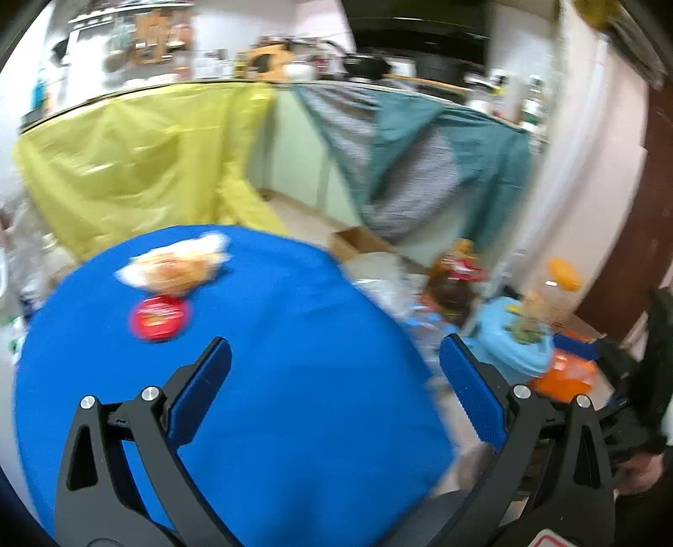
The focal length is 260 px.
Q1. Where in the image can you see a flat red lid? (Use "unknown" if it's out of view.)
A1. <160, 316>

Q2. Between point <180, 274> and point <275, 319>, how far is it? No need to be exact.
A2. ~13 cm

Q3. I want the one farther from the camera, point <227, 174> or the round table at <261, 379>. (Use "unknown" if it's out of view.)
A3. Point <227, 174>

